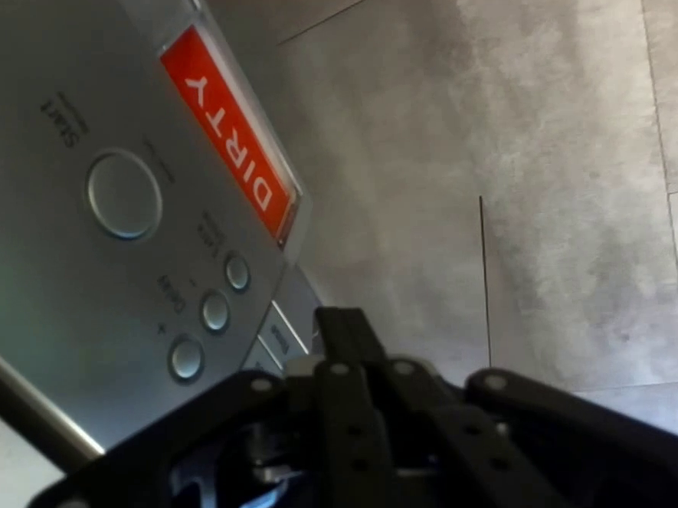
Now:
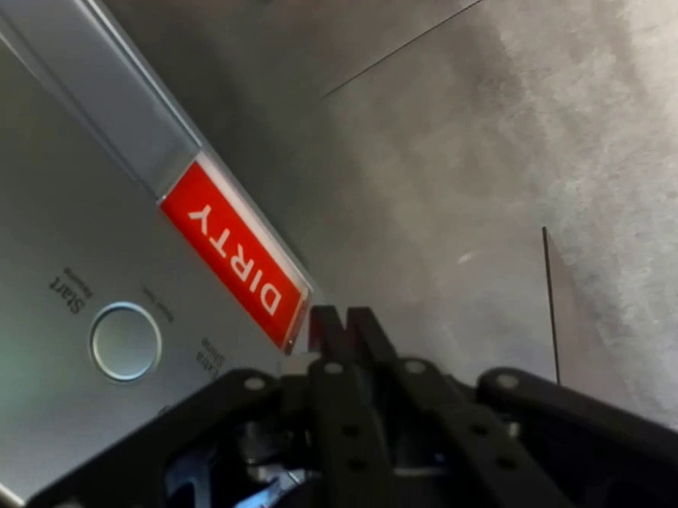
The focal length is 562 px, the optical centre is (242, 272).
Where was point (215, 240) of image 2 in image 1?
[211, 116]
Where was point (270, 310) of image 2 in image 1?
[262, 205]
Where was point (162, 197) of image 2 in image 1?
[161, 48]
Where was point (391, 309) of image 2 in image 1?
[325, 271]
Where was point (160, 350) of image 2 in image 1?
[160, 212]
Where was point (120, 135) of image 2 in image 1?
out of view
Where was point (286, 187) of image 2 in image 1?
hidden
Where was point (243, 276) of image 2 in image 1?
[237, 163]
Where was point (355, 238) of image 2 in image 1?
hidden
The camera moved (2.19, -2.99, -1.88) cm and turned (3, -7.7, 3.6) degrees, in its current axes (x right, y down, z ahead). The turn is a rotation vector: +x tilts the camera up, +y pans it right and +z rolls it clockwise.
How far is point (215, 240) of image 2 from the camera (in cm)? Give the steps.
Same point in image 1: (211, 116)
Lens distortion: small
With the camera's turn undone = (211, 116) rotated by (-3, 7.7, -3.6) degrees = (278, 147)
Shift in y = 147 - 240 = -93 px
Pixels from centre = 147 - 272 = -125 px
Depth = (focal length · move down - pixels from centre · move ahead) / shift = (562 · (-2.99) - (-125) · (-1.88)) / (-93) = (-1680.38 - 235) / (-93) = -1915.38 / (-93) = 20.6 cm
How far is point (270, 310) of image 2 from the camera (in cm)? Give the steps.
Same point in image 1: (262, 205)
Lens distortion: small
With the camera's turn undone = (262, 205) rotated by (-3, 7.7, -3.6) degrees = (335, 230)
Shift in y = 230 - 310 = -80 px
Pixels from centre = 230 - 272 = -42 px
Depth = (focal length · move down - pixels from centre · move ahead) / shift = (562 · (-2.99) - (-42) · (-1.88)) / (-80) = (-1680.38 - 78.96) / (-80) = -1759.34 / (-80) = 22.0 cm
